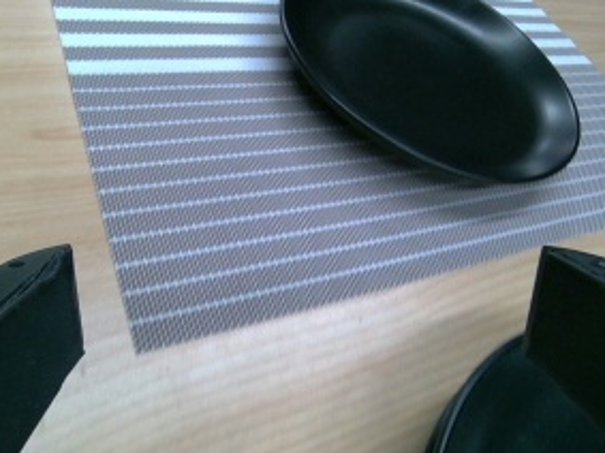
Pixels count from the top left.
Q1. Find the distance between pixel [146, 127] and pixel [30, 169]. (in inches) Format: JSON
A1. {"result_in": 2.3}

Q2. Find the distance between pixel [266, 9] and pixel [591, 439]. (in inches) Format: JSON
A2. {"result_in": 12.0}

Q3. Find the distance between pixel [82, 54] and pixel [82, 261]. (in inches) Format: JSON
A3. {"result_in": 5.0}

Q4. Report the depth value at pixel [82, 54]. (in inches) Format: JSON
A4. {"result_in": 9.5}

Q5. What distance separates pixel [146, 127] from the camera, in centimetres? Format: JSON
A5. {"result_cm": 22.9}

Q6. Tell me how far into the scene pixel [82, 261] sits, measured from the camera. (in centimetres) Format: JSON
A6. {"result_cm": 18.0}

